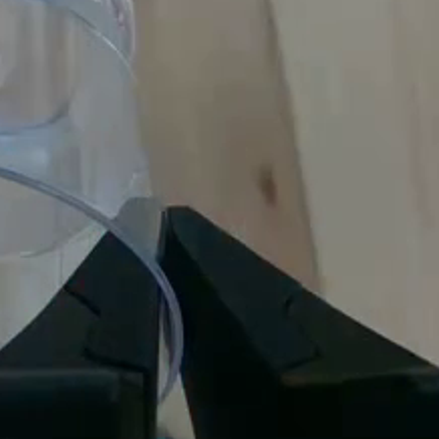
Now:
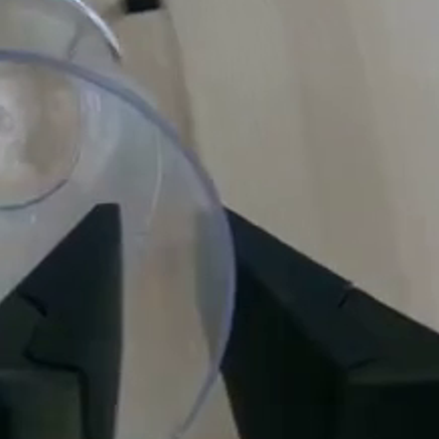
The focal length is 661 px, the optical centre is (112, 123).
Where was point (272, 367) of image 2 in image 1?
on the gripper
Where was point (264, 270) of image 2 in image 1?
on the gripper
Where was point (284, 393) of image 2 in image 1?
on the gripper
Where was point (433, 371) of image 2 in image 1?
on the gripper
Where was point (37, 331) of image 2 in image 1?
on the gripper
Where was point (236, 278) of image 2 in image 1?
on the gripper
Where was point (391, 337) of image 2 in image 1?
on the gripper
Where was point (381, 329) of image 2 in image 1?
on the gripper
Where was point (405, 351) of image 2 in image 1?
on the gripper
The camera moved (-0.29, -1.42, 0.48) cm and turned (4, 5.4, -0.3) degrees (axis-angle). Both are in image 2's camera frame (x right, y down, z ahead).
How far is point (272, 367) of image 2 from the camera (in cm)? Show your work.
Same point in image 1: it moves with the camera, so can't triangulate
Depth ≈ 7.7 cm
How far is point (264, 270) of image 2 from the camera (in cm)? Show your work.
Same point in image 1: it moves with the camera, so can't triangulate
Depth ≈ 8.1 cm
